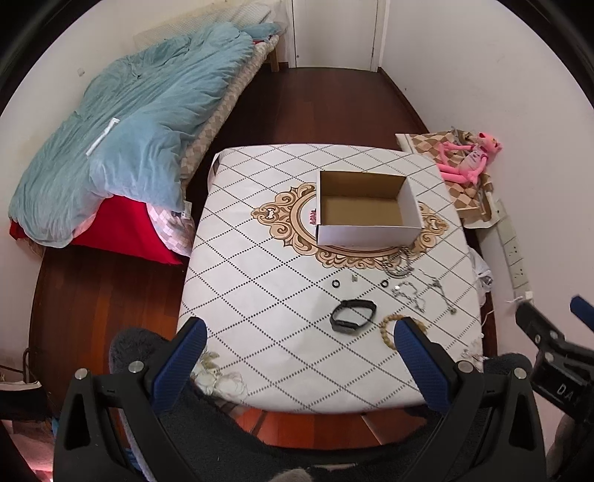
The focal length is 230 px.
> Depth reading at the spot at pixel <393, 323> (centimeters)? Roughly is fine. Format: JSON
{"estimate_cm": 34}
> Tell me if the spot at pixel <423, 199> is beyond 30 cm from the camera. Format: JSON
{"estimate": true}
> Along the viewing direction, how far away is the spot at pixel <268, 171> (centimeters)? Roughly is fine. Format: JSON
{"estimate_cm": 50}
